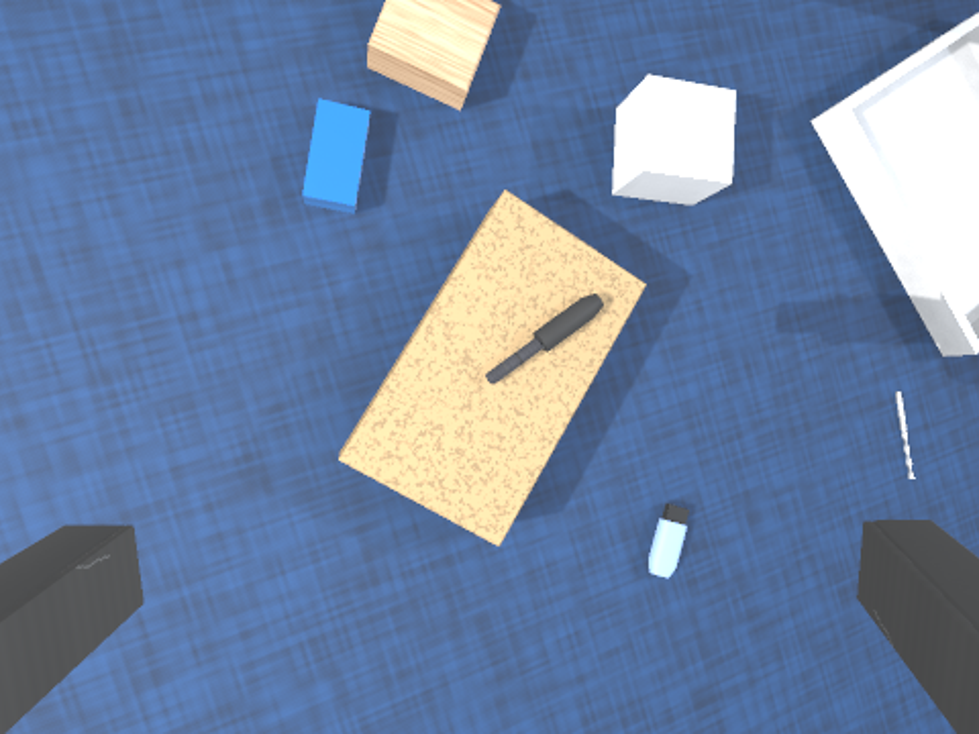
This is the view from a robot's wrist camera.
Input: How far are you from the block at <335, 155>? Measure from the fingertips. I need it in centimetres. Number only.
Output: 29.8
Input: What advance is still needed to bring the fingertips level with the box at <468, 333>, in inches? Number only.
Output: 9.3
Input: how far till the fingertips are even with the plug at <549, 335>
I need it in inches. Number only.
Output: 9.3
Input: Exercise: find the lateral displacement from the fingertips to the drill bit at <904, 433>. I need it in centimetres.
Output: right 21.9
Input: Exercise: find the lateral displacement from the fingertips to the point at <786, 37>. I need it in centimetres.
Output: right 14.2
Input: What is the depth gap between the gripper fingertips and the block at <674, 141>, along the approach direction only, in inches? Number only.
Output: 11.3
